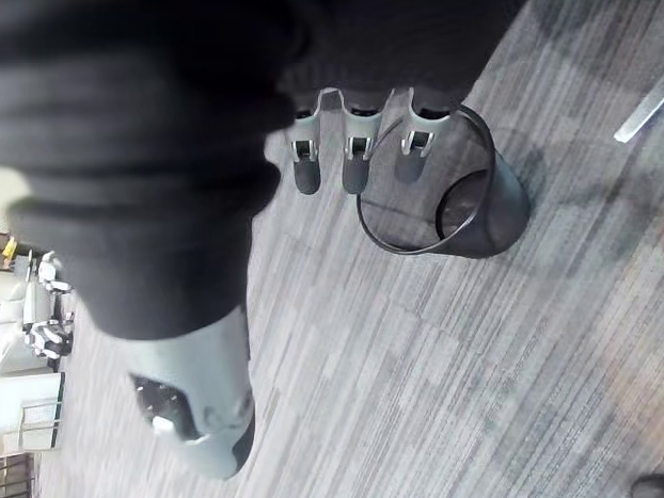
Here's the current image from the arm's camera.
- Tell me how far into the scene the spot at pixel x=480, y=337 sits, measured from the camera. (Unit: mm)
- Approximately 635 mm.
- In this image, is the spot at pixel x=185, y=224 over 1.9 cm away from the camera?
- Yep
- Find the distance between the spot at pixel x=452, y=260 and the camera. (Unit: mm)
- 697 mm or so.
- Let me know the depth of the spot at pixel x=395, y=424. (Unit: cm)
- 72.8 cm, roughly.
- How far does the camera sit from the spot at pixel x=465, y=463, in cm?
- 61.8 cm or so.
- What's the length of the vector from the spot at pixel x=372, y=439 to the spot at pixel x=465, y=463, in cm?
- Close to 22.4 cm.
